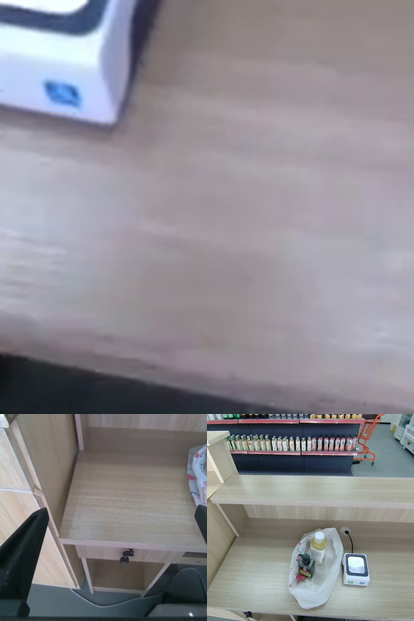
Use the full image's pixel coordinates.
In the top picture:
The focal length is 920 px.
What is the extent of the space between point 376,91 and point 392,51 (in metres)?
0.026

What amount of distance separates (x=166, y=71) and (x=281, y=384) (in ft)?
0.574

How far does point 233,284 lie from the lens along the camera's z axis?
1.414ft

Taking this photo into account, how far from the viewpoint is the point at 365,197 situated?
444 millimetres

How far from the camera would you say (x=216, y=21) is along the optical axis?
493 millimetres

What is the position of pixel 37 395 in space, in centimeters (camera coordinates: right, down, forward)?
(-20.7, 23.2, 114.2)

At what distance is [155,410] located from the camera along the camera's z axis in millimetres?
1119

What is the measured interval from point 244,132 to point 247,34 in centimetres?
5.9

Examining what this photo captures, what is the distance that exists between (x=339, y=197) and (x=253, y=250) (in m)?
0.050

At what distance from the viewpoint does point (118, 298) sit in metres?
0.432

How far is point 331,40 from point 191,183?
11.0cm

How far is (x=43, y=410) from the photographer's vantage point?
1132 mm

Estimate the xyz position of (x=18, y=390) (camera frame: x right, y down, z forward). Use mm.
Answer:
(-232, 226, 1146)

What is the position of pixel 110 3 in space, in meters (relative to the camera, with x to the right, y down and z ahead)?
(-0.044, -0.095, 0.428)

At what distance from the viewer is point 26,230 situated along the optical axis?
0.450m

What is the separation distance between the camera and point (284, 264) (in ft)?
1.423

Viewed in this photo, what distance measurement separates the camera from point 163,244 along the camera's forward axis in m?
0.442

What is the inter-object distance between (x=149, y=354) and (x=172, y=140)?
109 millimetres
